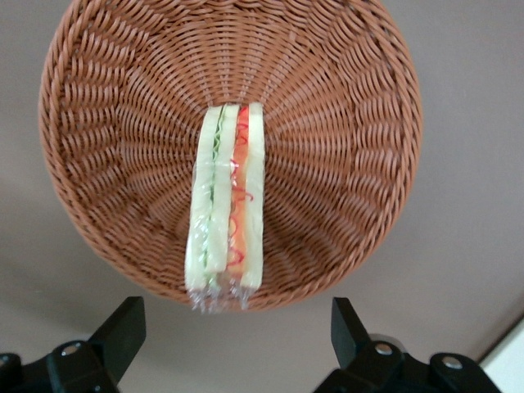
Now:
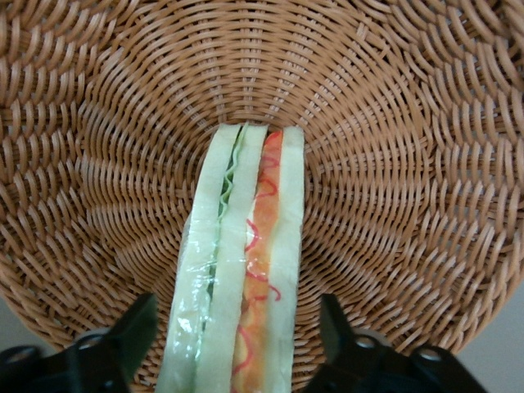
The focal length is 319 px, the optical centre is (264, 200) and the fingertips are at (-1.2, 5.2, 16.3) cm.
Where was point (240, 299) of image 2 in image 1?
[230, 202]
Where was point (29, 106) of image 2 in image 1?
[88, 110]
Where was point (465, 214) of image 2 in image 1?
[377, 147]
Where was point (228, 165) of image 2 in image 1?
[216, 130]
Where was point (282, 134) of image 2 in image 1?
[248, 108]
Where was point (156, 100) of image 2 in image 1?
[166, 97]
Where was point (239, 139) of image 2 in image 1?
[221, 114]
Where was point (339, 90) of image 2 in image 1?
[283, 76]
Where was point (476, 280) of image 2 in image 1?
[386, 188]
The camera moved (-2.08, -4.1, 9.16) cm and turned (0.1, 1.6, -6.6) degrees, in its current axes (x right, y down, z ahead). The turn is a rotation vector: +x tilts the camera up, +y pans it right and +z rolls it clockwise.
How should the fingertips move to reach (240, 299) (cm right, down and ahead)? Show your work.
Same point in image 1: (230, 202)
Lens distortion: small
With the camera's turn undone = (230, 202) rotated by (-0.1, -1.6, 6.6) degrees = (221, 198)
Shift in y = 198 − 299 = -101 px
Pixels from centre = 198 − 200 = -2 px
Depth = (focal length × move down − pixels from centre × move ahead) / shift = (319 × (-4.1) − (-2) × 9.16) / (-101) = (-1307.9 − (-18.32)) / (-101) = -1289.58 / (-101) = 12.8 cm
Right of the camera = (x − centre x) × depth / focal length = (240 − 264) × 12.8 / 319 = -1.0 cm
Down from the camera = (y − centre y) × depth / focal length = (299 − 200) × 12.8 / 319 = 4.0 cm
From the fingertips = (right, down, depth) − fingertips = (-1.0, 4.0, 12.8) − (-1.2, 5.2, 16.3) = (0.2, -1.2, -3.5) cm
Between the fingers? no
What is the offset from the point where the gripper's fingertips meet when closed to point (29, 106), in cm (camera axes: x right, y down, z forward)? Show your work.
Same point in image 1: (88, 110)
Lens distortion: small
With the camera's turn undone = (88, 110) rotated by (-0.1, -1.6, 6.6) degrees = (88, 89)
Shift in x = 88 − 29 = 59 px
Pixels from centre = 88 − 264 = -176 px
Depth = (focal length × move right − pixels from centre × move ahead) / shift = (319 × (-2.08) − (-176) × 9.16) / 59 = (-663.52 − (-1612.16)) / 59 = 948.64 / 59 = 16.1 cm
Right of the camera = (x − centre x) × depth / focal length = (29 − 264) × 16.1 / 319 = -11.9 cm
Down from the camera = (y − centre y) × depth / focal length = (106 − 200) × 16.1 / 319 = -4.7 cm
From the fingertips = (right, down, depth) − fingertips = (-11.9, -4.7, 16.1) − (-1.2, 5.2, 16.3) = (-10.7, -9.9, -0.2) cm
Between the fingers? no
